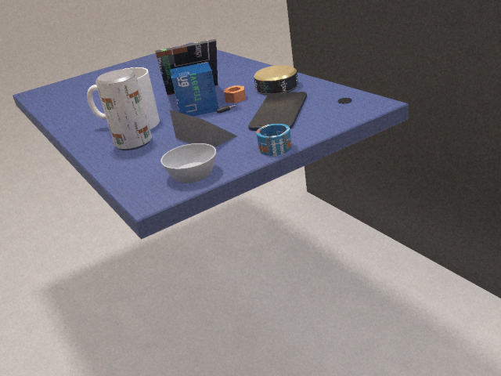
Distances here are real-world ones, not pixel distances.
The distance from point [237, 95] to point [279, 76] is 3 inches.
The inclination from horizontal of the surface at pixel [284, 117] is 0 deg.
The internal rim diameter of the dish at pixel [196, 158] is 3 inches.
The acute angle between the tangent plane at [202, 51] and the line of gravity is 50 deg.
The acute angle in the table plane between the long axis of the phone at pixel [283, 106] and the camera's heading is 19 deg.
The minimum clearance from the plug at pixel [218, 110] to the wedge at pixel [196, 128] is 2 inches.
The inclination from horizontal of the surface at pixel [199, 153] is 68 deg.
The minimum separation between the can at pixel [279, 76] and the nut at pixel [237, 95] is 1 inch.
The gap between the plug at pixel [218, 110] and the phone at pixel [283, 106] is 2 inches.
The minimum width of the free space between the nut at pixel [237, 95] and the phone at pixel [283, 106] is 2 inches.
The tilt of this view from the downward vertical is 61 deg.
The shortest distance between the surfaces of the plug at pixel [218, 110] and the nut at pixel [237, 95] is 1 inch.
